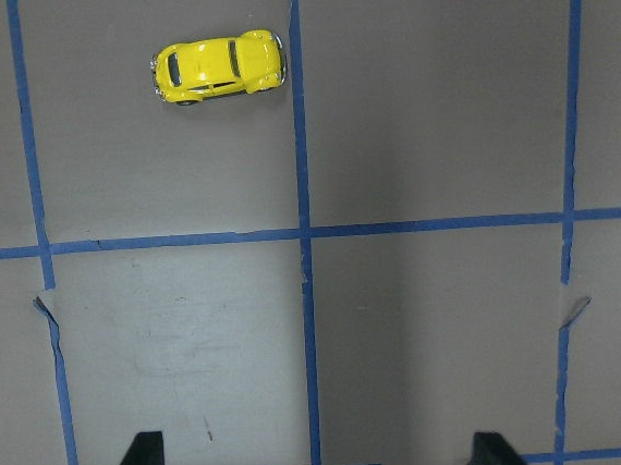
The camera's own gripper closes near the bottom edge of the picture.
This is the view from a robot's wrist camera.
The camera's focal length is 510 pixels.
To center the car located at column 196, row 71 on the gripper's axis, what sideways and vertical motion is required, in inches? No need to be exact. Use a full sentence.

Aligning the claw with the car located at column 196, row 71 in the end effector's frame takes 3 inches to the left and 7 inches up.

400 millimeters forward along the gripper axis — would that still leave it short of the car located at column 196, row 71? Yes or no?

No.

